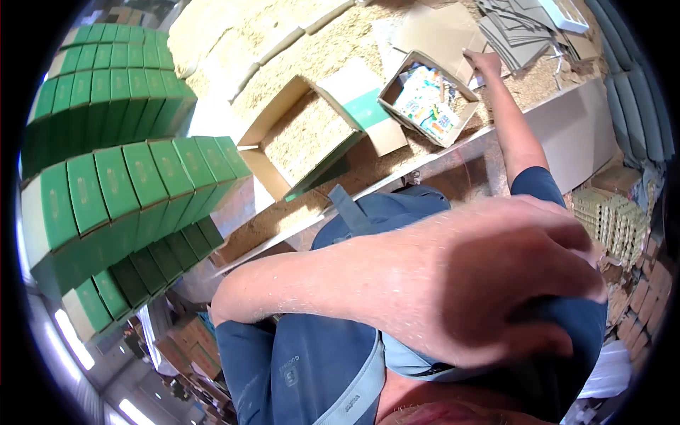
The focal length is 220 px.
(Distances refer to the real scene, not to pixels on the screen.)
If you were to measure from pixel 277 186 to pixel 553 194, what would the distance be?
1.900 feet

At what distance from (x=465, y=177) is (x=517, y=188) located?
1107 mm

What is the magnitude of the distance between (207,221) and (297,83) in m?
0.693

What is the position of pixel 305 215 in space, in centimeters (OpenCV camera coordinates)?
(-17.7, 2.3, 87.5)

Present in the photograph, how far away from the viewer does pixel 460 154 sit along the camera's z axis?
1.140 m

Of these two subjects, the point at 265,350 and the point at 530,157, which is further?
the point at 530,157

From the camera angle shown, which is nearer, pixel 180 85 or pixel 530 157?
pixel 530 157

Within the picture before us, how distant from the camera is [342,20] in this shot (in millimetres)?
472

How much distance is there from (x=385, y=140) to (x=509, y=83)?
1.526 ft

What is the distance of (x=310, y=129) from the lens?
536mm

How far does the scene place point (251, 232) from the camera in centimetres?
97.7

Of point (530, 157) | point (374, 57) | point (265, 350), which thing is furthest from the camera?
point (374, 57)

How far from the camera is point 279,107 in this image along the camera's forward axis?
1.566 ft

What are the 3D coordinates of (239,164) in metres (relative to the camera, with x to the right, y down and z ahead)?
(-0.371, -0.153, 0.662)

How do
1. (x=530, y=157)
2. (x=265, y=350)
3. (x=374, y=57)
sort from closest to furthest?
(x=265, y=350)
(x=530, y=157)
(x=374, y=57)

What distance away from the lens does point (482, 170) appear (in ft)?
3.994

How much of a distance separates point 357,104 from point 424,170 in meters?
0.820

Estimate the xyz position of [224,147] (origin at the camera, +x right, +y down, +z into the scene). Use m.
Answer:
(-0.431, -0.217, 0.640)

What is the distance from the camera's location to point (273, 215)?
0.940 meters

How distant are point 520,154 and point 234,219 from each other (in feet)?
3.007

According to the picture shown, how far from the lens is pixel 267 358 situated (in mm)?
187

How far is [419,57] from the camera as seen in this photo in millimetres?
443

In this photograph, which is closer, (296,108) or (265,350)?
(265,350)
